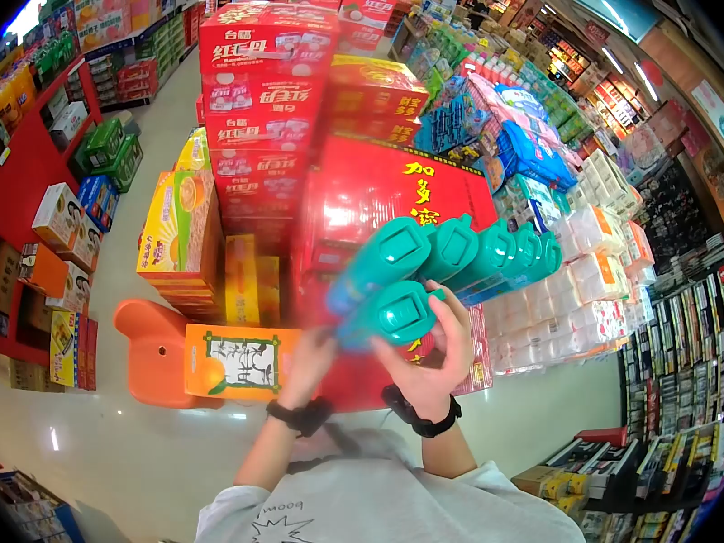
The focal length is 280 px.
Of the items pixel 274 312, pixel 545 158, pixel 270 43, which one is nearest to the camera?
pixel 270 43

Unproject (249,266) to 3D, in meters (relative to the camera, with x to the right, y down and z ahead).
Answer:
(-0.395, -0.019, 0.926)

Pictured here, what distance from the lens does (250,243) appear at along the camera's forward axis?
0.948 m

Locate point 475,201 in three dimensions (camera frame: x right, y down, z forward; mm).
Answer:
(261, -159, 587)

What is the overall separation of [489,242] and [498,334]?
1.142 meters

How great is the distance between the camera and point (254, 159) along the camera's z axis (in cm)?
67.1

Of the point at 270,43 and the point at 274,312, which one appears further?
the point at 274,312

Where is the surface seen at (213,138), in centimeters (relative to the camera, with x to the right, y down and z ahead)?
(-36.6, -33.2, 56.1)

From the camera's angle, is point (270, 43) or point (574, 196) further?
point (574, 196)

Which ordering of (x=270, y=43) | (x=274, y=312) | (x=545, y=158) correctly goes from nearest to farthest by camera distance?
1. (x=270, y=43)
2. (x=274, y=312)
3. (x=545, y=158)

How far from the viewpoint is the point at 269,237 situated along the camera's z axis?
1.100 metres

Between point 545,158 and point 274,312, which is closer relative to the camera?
point 274,312

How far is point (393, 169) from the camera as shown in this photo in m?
0.540

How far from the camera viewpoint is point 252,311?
86.8cm

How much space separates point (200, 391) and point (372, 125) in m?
0.931

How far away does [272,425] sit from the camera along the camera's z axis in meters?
0.330

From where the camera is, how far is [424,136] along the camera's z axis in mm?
1959

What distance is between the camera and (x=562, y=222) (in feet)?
3.205

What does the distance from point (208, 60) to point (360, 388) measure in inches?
27.66

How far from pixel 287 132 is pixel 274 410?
601 millimetres

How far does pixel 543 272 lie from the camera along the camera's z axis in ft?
1.236

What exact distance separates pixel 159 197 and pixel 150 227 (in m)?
0.104

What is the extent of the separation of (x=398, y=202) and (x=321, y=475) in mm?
474
